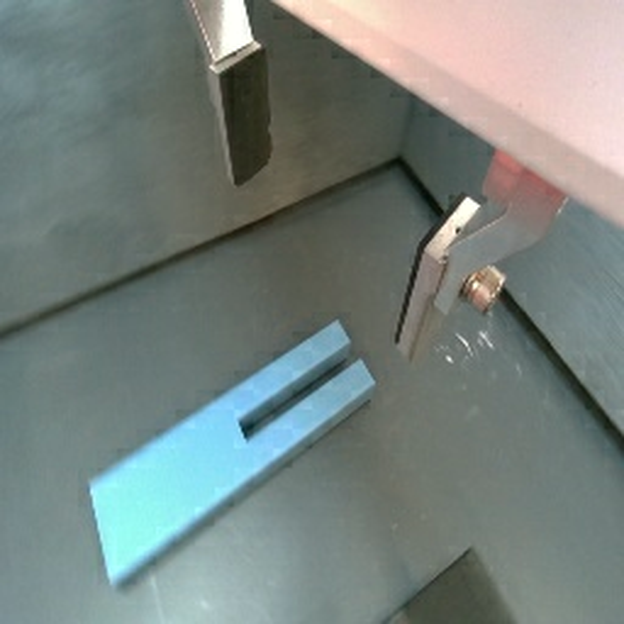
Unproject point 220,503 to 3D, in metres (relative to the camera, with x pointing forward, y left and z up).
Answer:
(0.187, 0.042, -0.071)

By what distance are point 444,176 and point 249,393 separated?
0.20 meters

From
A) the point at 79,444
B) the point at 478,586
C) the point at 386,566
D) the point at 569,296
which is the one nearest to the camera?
the point at 478,586

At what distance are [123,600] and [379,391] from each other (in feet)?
0.52

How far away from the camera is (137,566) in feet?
0.57

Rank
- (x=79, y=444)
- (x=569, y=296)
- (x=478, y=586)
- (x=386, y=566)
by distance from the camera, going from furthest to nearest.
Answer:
(x=569, y=296) → (x=79, y=444) → (x=386, y=566) → (x=478, y=586)

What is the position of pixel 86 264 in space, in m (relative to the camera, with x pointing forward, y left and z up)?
(0.247, 0.143, 0.023)

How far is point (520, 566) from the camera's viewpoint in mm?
191

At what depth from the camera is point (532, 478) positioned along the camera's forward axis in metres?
0.21

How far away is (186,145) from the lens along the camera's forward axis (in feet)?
0.84

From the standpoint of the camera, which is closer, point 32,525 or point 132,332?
point 32,525

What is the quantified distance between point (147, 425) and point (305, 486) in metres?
0.09

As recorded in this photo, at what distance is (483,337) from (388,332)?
0.06 m

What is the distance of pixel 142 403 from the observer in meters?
0.22

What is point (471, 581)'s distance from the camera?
156 millimetres

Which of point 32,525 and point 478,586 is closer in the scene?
point 478,586

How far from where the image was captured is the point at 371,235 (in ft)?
0.95

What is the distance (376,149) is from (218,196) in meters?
0.13

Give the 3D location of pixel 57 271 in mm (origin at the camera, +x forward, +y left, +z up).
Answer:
(242, 159, 19)

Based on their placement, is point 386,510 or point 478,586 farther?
point 386,510

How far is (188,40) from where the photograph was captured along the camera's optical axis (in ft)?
0.82

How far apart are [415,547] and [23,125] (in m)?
0.28

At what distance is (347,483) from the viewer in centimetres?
20.7
